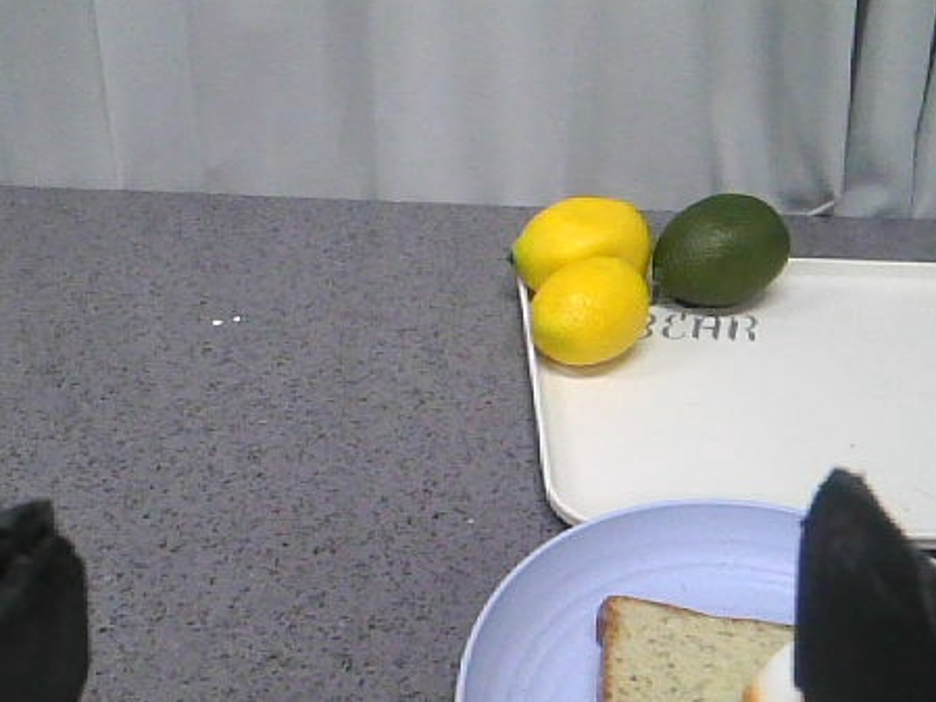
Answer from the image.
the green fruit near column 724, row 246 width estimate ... 0.08 m
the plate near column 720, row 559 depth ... 0.43 m
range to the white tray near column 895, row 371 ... 0.59 m
